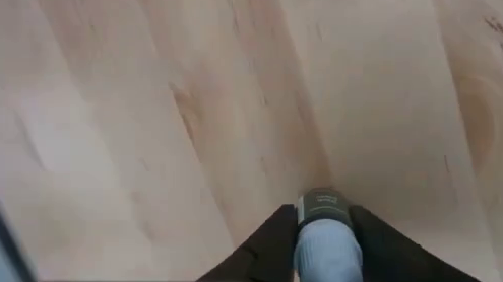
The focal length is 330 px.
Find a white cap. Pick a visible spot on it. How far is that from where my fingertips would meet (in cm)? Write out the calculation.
Where the fingertips would meet: at (327, 217), depth ≈ 10.9 cm
White cap: at (328, 250), depth ≈ 7.8 cm
Ahead = object depth - fingertip depth = 7.8 - 10.9 = -3.1 cm
Right of the fingertips ≈ -0.3 cm
Down from the fingertips ≈ 0.3 cm
Straight-line distance = √(ahead² + right² + down²) = √((-3.1)² + (-0.3)² + 0.3²) = 3.1 cm
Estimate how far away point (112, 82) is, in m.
0.132
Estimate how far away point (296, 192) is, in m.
0.117
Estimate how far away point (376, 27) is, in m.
0.093
